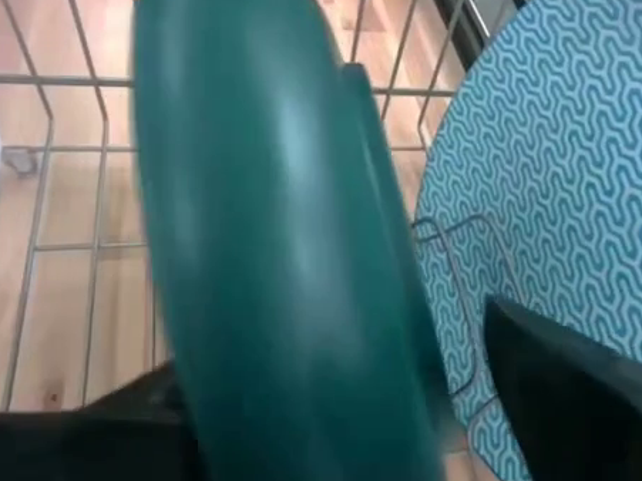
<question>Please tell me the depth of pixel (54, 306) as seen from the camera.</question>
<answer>Approximately 22.8 centimeters</answer>
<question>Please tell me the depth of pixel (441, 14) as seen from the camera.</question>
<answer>Approximately 39.9 centimeters</answer>
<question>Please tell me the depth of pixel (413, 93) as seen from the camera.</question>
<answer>Approximately 32.9 centimeters</answer>
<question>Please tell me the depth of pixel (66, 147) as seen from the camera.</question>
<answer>Approximately 27.3 centimeters</answer>
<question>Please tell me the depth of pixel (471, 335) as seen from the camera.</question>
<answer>Approximately 20.7 centimeters</answer>
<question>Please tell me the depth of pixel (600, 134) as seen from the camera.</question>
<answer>Approximately 16.5 centimeters</answer>
